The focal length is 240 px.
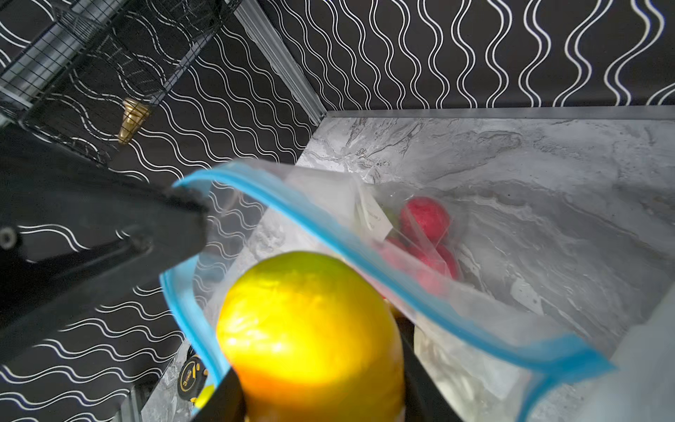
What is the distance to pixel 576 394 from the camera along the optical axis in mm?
193

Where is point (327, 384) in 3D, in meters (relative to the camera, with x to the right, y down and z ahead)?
(0.001, 0.040, 0.056)

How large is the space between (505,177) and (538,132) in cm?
7.3

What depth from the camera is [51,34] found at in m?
0.312

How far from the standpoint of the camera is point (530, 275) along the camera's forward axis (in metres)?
0.244

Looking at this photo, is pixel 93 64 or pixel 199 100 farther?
pixel 199 100

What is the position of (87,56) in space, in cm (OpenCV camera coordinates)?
(-35.0, -20.4, 34.6)

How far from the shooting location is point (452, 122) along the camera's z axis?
0.388m

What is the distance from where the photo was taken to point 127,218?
0.067 m

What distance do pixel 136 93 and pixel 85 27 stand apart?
3.59 inches

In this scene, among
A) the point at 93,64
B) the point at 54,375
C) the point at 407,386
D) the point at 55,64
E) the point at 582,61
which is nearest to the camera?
the point at 407,386

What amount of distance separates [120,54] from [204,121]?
0.150 meters

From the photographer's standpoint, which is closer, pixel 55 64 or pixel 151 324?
pixel 55 64

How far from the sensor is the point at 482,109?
38.9cm

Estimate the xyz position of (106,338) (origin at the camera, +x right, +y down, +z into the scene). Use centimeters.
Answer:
(-41.5, 23.9, 44.7)

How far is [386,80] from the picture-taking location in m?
0.464

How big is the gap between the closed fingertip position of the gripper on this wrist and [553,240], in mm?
288

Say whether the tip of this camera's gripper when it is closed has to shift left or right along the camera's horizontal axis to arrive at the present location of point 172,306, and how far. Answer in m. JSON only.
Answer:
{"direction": "left", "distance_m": 0.057}

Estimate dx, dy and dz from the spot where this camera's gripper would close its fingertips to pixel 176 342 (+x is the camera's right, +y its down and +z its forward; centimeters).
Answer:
(-34.0, 24.8, 44.8)

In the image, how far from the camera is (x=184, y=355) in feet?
1.516

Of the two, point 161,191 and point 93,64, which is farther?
point 93,64

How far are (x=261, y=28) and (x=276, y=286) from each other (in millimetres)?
583

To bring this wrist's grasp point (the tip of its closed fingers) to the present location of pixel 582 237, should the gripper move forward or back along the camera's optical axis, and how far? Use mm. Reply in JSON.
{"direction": "forward", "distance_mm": 144}

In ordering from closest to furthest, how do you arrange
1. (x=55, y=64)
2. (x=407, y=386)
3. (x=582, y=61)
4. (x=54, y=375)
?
(x=407, y=386), (x=582, y=61), (x=55, y=64), (x=54, y=375)

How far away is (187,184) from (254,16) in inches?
21.73

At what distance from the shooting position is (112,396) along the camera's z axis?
47.4 centimetres

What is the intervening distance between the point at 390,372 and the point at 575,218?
0.310 m
